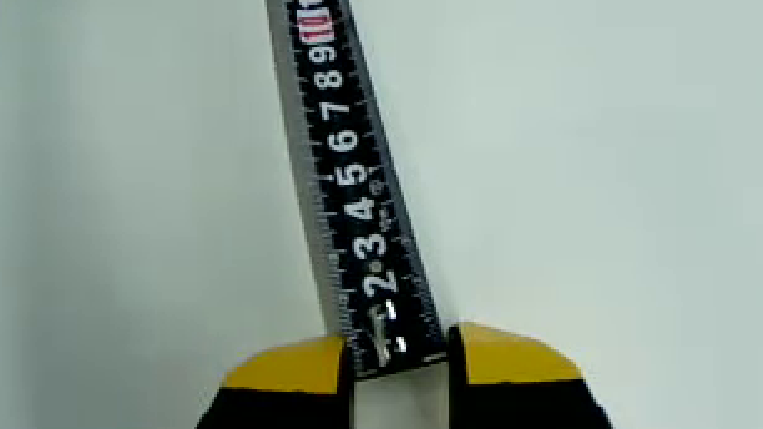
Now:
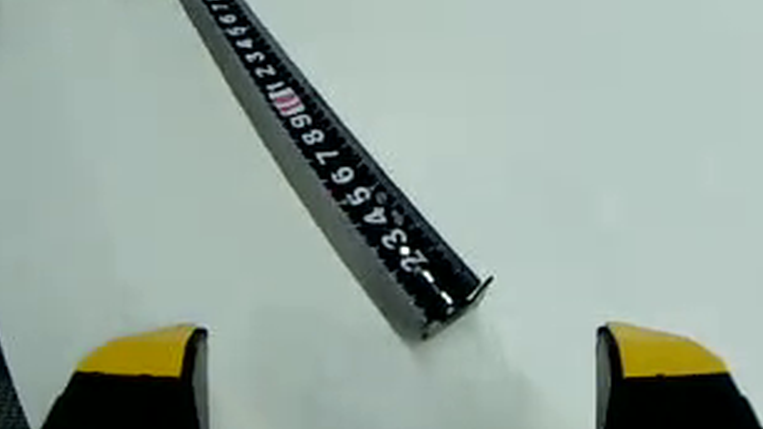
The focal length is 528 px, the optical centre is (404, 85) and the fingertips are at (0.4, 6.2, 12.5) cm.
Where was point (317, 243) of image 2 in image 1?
[287, 207]
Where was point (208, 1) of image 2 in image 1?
out of view
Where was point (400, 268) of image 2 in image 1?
[359, 287]
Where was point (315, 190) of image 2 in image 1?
[302, 149]
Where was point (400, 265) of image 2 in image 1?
[360, 284]
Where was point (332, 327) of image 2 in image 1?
[272, 291]
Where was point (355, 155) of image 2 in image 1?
[366, 121]
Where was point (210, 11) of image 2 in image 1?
out of view
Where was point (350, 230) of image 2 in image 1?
[320, 217]
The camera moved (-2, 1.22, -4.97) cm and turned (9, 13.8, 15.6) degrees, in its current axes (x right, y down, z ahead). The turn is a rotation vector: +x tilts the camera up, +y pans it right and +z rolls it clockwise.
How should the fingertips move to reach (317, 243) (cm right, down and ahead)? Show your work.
In image 1: (287, 207)
Lens distortion: small
With the camera's turn undone = (287, 207) rotated by (-9, -13.8, -15.6) degrees = (190, 363)
Parallax in x = 190 - 317 = -127 px
Pixels from centre = 190 - 404 = -214 px
Depth = (focal length * move right - pixels from centre * move ahead) / parallax = (528 * (-2) - (-214) * (-4.97)) / (-127) = (-1056 - 1063.58) / (-127) = -2119.58 / (-127) = 16.7 cm
Right of the camera ~ -2.8 cm
Down from the camera ~ 5.2 cm
From the fingertips = (right, down, depth) - fingertips = (-2.8, 5.2, 16.7) - (0.4, 6.2, 12.5) = (-3.2, -1.0, 4.2) cm
Between the fingers? no
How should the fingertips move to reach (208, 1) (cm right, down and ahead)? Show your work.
In image 1: out of view, so can't triangulate
Depth ~ 23.4 cm
Right of the camera ~ -9.2 cm
Down from the camera ~ -4.0 cm
From the fingertips = (right, down, depth) - fingertips = (-9.2, -4.0, 23.4) - (0.4, 6.2, 12.5) = (-9.6, -10.2, 10.9) cm
Between the fingers? no
